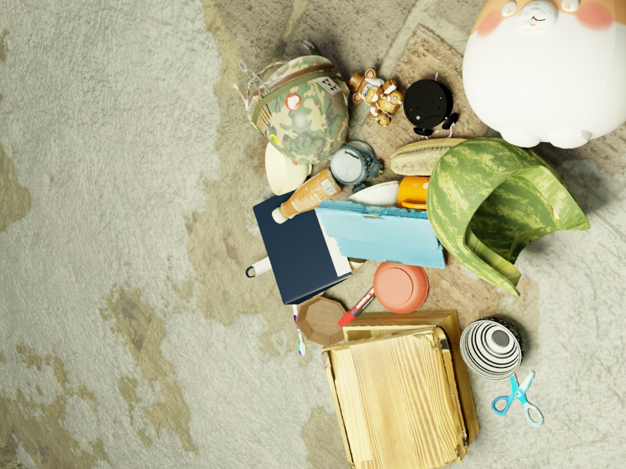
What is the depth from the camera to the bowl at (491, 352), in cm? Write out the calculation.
Edge pixels: (459, 347), (522, 347)
Actual span parallel to the image plane ≈ 12.1 cm
Span in the image = 522 − 459 = 63 px
Focal length ≈ 600 px
Distance = focal length × actual span / span in the image = 600 × 12.1 / 63 = 115.2 cm
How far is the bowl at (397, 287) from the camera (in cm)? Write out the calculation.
Edge pixels: (372, 287), (428, 287)
Actual span parallel to the image plane ≈ 11.5 cm
Span in the image = 428 − 372 = 56 px
Distance = focal length × actual span / span in the image = 600 × 11.5 / 56 = 123.2 cm
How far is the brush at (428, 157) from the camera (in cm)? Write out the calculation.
Edge pixels: (398, 148), (466, 140)
Actual span parallel to the image plane ≈ 12.6 cm
Span in the image = √((466 − 398)² + (148 − 140)²) = 68 px
Distance = focal length × actual span / span in the image = 600 × 12.6 / 68 = 111.2 cm
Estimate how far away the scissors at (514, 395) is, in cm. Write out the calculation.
Edge pixels: (531, 371), (531, 426)
Actual span parallel to the image plane ≈ 11.1 cm
Span in the image = 426 − 371 = 55 px
Distance = focal length × actual span / span in the image = 600 × 11.1 / 55 = 121.1 cm
